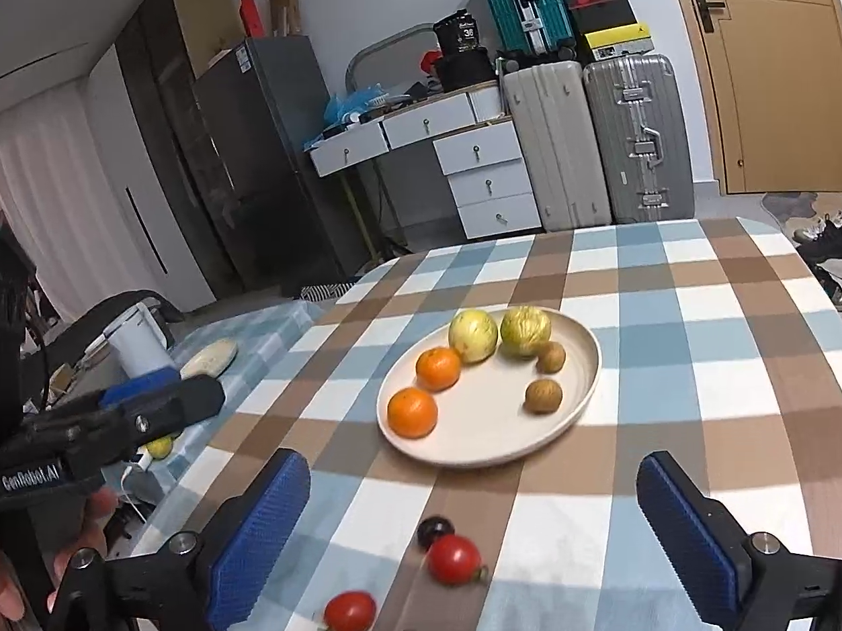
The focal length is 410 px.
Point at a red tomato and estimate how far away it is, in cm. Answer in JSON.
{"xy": [351, 611], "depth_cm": 20.7}
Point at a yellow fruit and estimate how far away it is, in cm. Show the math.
Position in the image: (471, 335)
Opposite edges: (473, 309), (473, 362)
Size in the image = 362 - 309 = 53 px
Physical size ≈ 5.1 cm
Distance = focal length × physical size / size in the image = 410 × 5.1 / 53 = 39.5 cm
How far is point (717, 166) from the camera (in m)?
1.88
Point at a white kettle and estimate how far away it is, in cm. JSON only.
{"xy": [135, 335], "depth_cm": 85.3}
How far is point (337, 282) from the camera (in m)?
2.29
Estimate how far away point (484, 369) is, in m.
0.40
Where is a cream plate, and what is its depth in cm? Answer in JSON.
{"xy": [486, 426], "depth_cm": 33.7}
